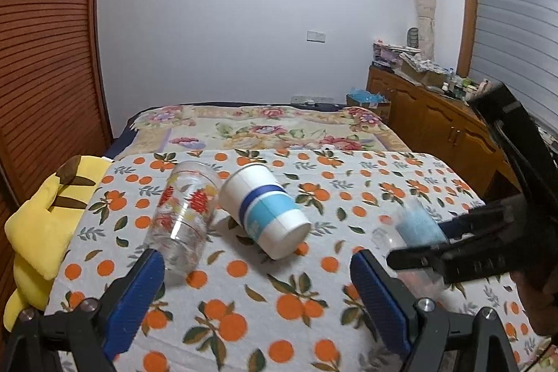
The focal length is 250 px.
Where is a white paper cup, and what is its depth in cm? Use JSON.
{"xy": [265, 212], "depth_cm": 23.1}
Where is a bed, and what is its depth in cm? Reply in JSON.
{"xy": [261, 128], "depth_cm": 117.7}
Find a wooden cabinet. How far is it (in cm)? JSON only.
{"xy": [437, 123], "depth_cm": 144.2}
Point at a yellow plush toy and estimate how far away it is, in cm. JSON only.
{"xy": [44, 222], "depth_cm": 32.7}
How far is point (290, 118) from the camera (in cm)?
130.3
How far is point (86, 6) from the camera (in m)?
0.668
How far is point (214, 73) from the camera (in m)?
1.986
